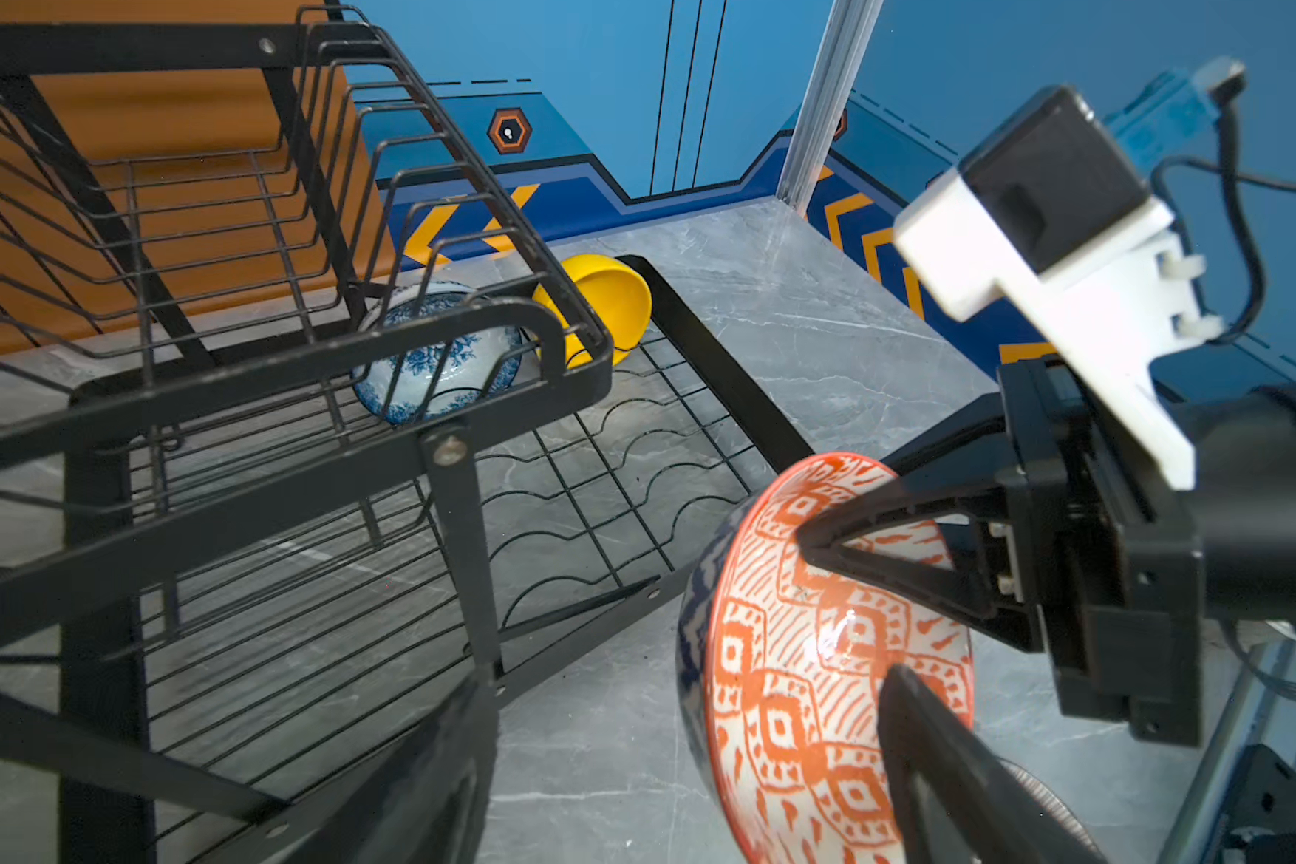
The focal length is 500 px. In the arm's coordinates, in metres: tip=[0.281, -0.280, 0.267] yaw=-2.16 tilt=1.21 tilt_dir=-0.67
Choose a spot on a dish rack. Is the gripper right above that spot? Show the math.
Dish rack: at (209, 677)
Spot straight below the gripper: (600, 831)
Gap right in the image ≈ -0.229 m
Gap up in the image ≈ 0.064 m
Image right, in the arm's axes = (cos(yaw), sin(yaw)) = (cos(-2.16), sin(-2.16)) = (-0.556, -0.831)
Image up, in the arm's axes = (-sin(yaw), cos(yaw)) = (0.831, -0.556)
Move = gap right * image right + gap up * image up = -0.229 * (-0.556, -0.831) + 0.064 * (0.831, -0.556) = (0.181, 0.155) m
Goal = tip + move = (0.281, -0.280) + (0.181, 0.155) = (0.462, -0.125) m
Length of the move = sqrt(0.181^2 + 0.155^2) = 0.238 m
Lined up (within 0.02 m)? 0.238 >= 0.02, so no
